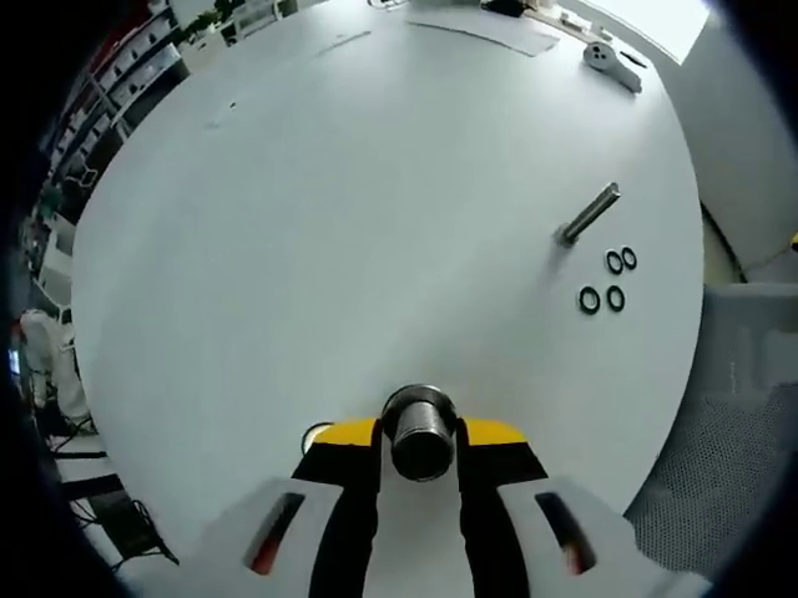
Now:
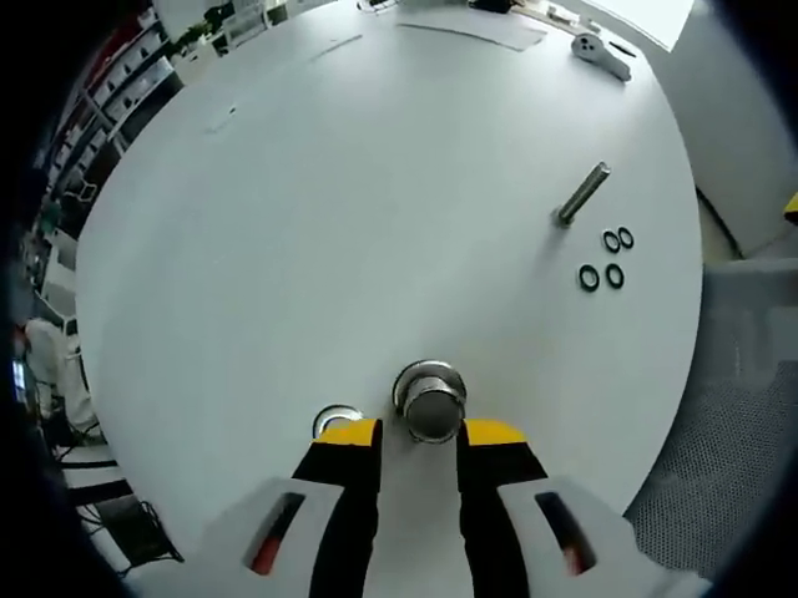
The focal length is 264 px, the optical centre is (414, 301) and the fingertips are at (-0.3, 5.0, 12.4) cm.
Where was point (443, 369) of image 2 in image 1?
[434, 393]
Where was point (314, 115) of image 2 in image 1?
[318, 112]
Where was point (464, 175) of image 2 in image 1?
[467, 183]
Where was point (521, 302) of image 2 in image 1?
[520, 322]
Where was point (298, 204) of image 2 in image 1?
[296, 206]
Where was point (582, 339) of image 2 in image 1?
[580, 362]
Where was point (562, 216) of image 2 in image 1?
[567, 234]
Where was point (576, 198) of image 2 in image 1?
[583, 218]
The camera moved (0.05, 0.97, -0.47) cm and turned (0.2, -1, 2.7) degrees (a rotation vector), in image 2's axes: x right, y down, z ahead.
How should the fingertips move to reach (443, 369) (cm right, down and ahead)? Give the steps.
In image 1: (434, 393)
Lens distortion: too large to triangulate
Estimated depth ~ 13.5 cm
Right of the camera = (x - centre x) * depth / focal length = (443 - 414) * 13.5 / 264 = 1.5 cm
Down from the camera = (y - centre y) * depth / focal length = (369 - 301) * 13.5 / 264 = 3.5 cm
Offset = (right, down, depth) - fingertips = (1.5, 3.5, 13.5) - (-0.3, 5.0, 12.4) = (1.8, -1.5, 1.1) cm
If I closed now, would that point be between the fingertips? maybe
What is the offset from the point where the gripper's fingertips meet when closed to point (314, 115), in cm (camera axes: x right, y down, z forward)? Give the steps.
In image 1: (318, 112)
Lens distortion: too large to triangulate
Estimated depth ~ 20.1 cm
Right of the camera ~ -9.9 cm
Down from the camera ~ -18.6 cm
Offset = (right, down, depth) - fingertips = (-9.9, -18.6, 20.1) - (-0.3, 5.0, 12.4) = (-9.6, -23.6, 7.7) cm
If I closed now, would that point be between the fingertips? no
